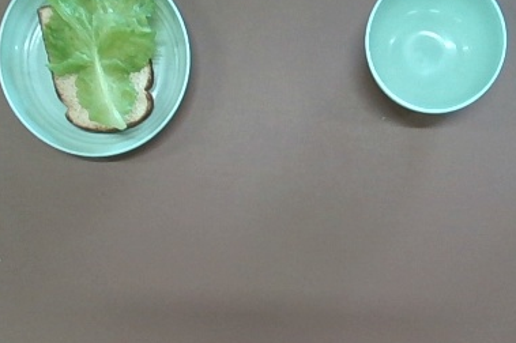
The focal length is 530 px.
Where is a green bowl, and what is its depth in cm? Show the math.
Position in the image: (434, 26)
Edge pixels: (365, 41), (505, 41)
Span in pixels = 505 - 365 = 140 px
Real span ≈ 13.6 cm
Distance = focal length × real span / span in pixels = 530 × 13.6 / 140 = 51.5 cm
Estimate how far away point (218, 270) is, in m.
0.575
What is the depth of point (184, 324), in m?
0.582
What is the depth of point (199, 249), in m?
0.574
